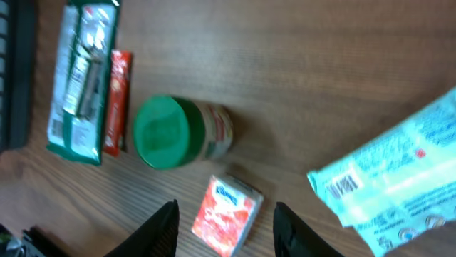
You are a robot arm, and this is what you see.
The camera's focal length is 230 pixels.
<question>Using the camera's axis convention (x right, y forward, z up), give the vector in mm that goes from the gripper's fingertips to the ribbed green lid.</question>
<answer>(-48, 101, 36)</answer>
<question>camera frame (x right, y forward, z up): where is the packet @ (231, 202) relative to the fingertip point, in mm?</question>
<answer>(6, 138, -40)</answer>
